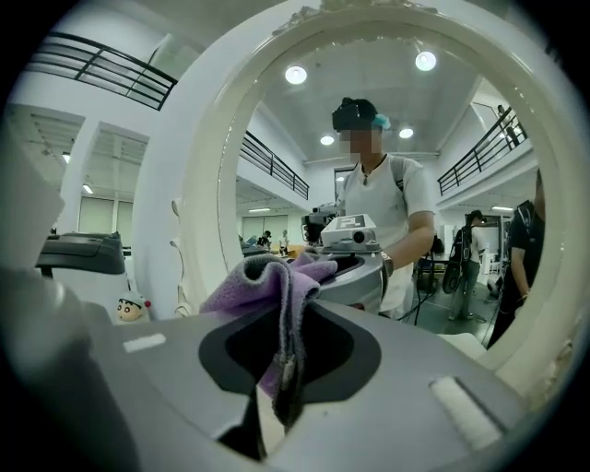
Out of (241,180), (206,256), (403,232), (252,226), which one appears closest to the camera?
(206,256)

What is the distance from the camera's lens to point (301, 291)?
0.280 ft

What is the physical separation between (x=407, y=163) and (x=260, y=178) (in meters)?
3.516

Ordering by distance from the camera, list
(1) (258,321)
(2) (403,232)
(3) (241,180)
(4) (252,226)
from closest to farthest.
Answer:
(1) (258,321) < (2) (403,232) < (3) (241,180) < (4) (252,226)

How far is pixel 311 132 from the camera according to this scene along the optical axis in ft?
14.329

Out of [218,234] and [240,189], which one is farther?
[240,189]

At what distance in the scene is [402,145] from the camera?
408.8 centimetres

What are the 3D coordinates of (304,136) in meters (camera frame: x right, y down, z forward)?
(0.371, -3.524, 4.593)

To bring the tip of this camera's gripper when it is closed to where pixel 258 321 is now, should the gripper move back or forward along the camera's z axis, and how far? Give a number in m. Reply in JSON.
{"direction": "back", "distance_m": 0.035}

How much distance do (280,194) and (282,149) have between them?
5.376ft

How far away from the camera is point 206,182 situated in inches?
6.62

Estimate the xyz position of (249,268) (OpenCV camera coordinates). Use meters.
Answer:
(-0.031, 0.026, 0.092)

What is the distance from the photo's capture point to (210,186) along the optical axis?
0.170m

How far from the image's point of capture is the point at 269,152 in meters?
3.790

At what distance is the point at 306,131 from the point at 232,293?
5.602 m

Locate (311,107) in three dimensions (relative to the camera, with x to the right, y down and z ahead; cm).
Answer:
(49.2, -372.0, 333.8)

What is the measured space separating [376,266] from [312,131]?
18.179 ft

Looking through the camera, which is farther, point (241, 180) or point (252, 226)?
point (252, 226)

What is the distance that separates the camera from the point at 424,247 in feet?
0.976

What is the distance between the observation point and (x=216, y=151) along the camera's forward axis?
173 millimetres

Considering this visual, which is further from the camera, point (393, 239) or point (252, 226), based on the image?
point (252, 226)

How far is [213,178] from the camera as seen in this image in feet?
0.566

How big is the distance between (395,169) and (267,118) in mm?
4712

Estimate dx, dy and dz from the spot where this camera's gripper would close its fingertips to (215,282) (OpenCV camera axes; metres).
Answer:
(-0.088, 0.008, 0.042)

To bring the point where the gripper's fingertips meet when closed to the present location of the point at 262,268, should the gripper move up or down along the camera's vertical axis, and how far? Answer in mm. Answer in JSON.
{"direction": "up", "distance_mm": 27}

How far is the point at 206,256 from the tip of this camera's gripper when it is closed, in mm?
114

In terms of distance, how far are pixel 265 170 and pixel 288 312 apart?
13.451ft
